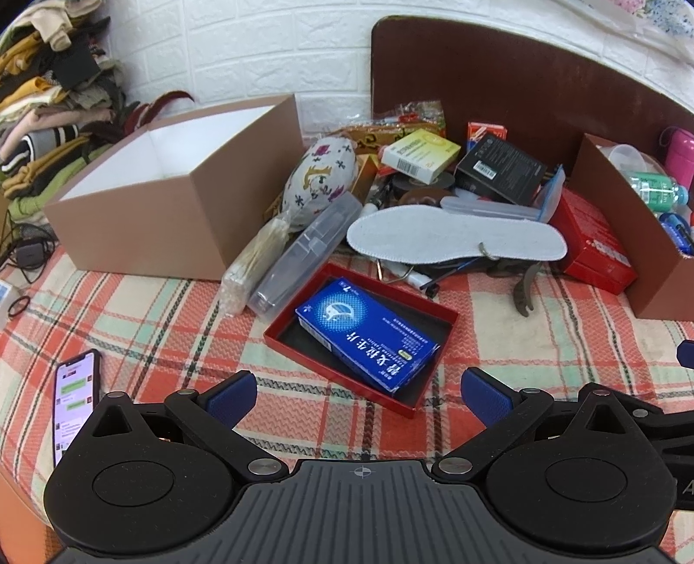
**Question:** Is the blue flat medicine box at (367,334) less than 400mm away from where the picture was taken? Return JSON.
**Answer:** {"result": true}

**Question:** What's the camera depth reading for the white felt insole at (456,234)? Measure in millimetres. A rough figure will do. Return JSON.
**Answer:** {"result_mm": 298}

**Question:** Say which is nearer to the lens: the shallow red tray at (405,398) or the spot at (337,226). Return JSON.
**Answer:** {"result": "shallow red tray at (405,398)"}

